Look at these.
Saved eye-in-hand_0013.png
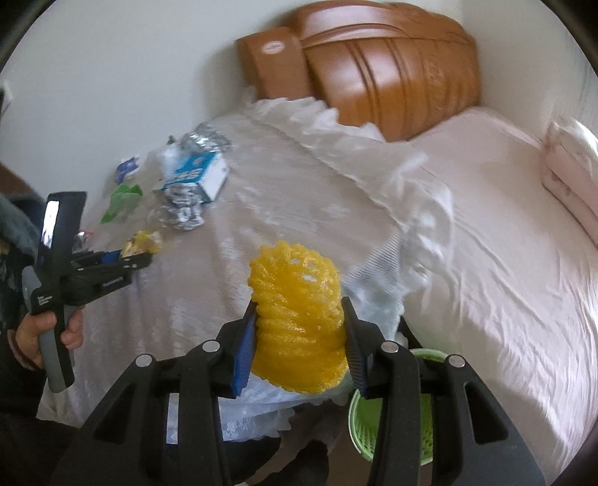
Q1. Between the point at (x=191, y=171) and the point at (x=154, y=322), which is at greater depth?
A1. The point at (x=191, y=171), I'd say.

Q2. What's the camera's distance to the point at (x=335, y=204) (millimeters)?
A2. 240 mm.

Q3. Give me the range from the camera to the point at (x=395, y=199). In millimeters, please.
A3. I'd estimate 221 mm.

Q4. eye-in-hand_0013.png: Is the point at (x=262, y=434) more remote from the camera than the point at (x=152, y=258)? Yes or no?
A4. Yes

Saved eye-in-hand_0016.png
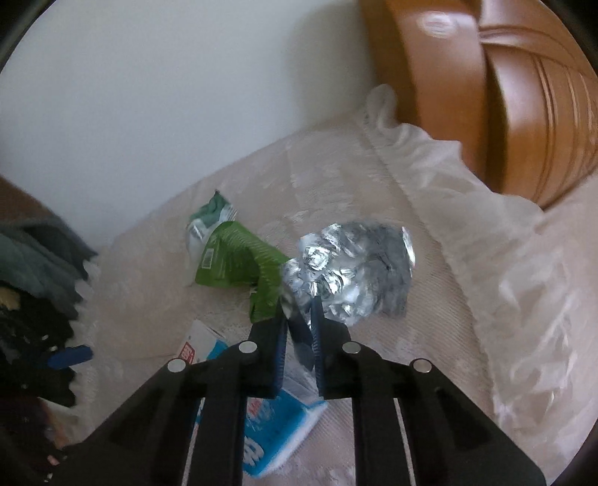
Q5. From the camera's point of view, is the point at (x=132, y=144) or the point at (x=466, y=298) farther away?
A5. The point at (x=132, y=144) sits farther back.

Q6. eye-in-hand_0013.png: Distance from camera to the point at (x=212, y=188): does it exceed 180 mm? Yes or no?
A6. Yes

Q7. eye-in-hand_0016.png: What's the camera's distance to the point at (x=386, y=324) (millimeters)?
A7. Estimated at 141 mm.

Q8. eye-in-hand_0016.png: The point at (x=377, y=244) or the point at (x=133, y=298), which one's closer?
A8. Closer: the point at (x=377, y=244)

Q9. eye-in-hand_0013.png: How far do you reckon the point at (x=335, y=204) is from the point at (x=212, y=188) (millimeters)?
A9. Just about 162 mm.

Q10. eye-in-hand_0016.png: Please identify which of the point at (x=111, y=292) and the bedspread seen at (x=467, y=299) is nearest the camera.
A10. It's the bedspread seen at (x=467, y=299).

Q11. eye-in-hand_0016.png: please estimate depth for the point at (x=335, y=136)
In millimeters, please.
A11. Roughly 287 mm from the viewpoint.

